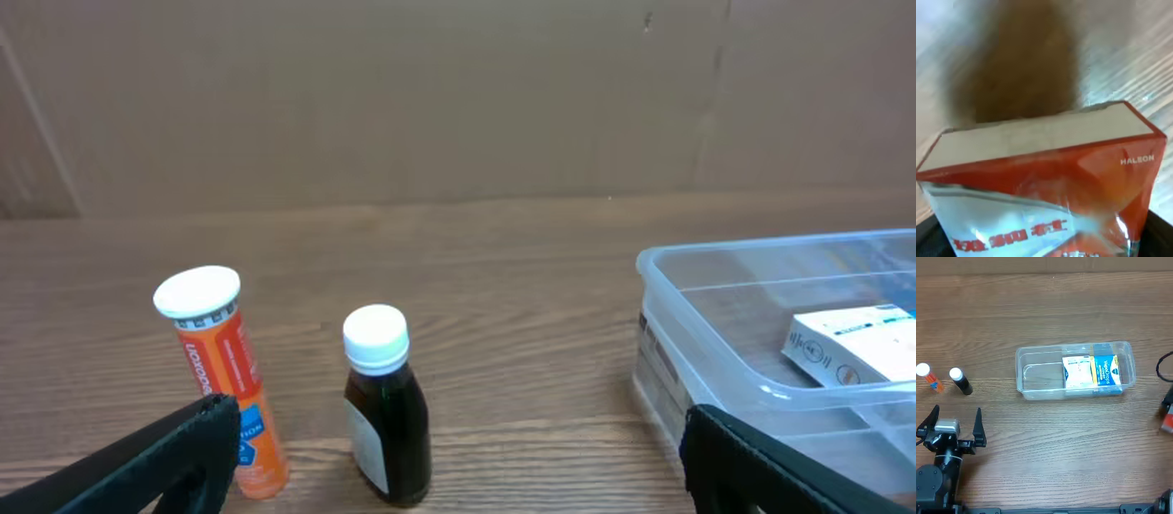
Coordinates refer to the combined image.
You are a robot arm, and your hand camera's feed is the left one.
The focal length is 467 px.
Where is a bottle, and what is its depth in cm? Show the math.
Position in the image: (387, 414)
Edge pixels: (347, 412), (423, 401)
Apparent size = √((423 - 347)² + (412 - 401)²) = 77 px
Real size ≈ 4.0 cm
Depth = focal length × real size / apparent size = 467 × 4.0 / 77 = 24.3 cm
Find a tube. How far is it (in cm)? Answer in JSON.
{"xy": [215, 379], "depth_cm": 20.6}
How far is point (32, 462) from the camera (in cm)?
28.0
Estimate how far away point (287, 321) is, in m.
0.397
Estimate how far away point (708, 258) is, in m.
0.298
